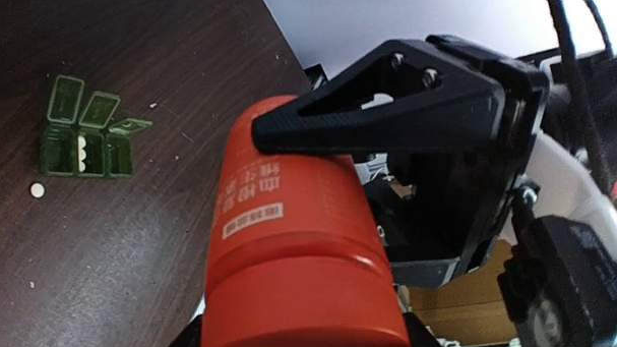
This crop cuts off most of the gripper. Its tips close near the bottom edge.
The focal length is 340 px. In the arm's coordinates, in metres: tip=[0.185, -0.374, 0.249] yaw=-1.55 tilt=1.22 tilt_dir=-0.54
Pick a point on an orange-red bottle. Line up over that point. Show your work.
Orange-red bottle: pixel (304, 313)
Going straight down, the gripper lands at: (304, 333)
Gap right in the image ≈ -0.031 m
Gap up in the image ≈ 0.005 m
Image right, in the arm's axes = (cos(yaw), sin(yaw)) = (cos(-1.55), sin(-1.55)) = (0.021, -1.000)
Image up, in the arm's axes = (-sin(yaw), cos(yaw)) = (1.000, 0.021)
Move = gap right × image right + gap up × image up = -0.031 × (0.021, -1.000) + 0.005 × (1.000, 0.021) = (0.004, 0.031) m
New position = tip + move = (0.185, -0.374) + (0.004, 0.031) = (0.189, -0.343) m
Distance to move = √(0.004² + 0.031²) = 0.031 m
Already lined up (within 0.02 m)? 0.031 ≥ 0.02, so no
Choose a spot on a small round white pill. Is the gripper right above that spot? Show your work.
Small round white pill: pixel (38, 190)
Going straight down, the gripper lands at: (304, 333)
Gap right in the image ≈ -0.038 m
Gap up in the image ≈ 0.082 m
Image right, in the arm's axes = (cos(yaw), sin(yaw)) = (cos(-1.55), sin(-1.55)) = (0.021, -1.000)
Image up, in the arm's axes = (-sin(yaw), cos(yaw)) = (1.000, 0.021)
Move = gap right × image right + gap up × image up = -0.038 × (0.021, -1.000) + 0.082 × (1.000, 0.021) = (0.081, 0.040) m
New position = tip + move = (0.185, -0.374) + (0.081, 0.040) = (0.266, -0.334) m
Distance to move = √(0.081² + 0.040²) = 0.090 m
Lined up (within 0.02 m)? 0.090 ≥ 0.02, so no
